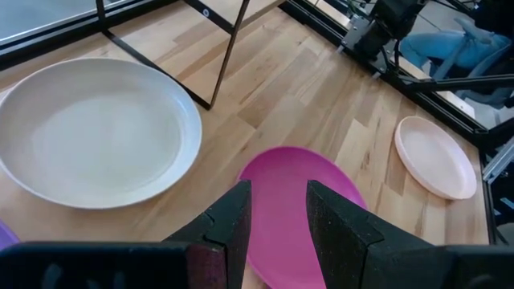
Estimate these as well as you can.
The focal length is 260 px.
The estimated depth of the pink plate near 283,259 from the camera is 30.4 centimetres.
Right now, the cream-white plate near 100,123 is 28.8 centimetres from the gripper tips.
Compared with the jaws, the pink plate near 283,259 is off to the right.
To point straight at the pink plate near 283,259, the robot's hand shifts in its camera picture down.
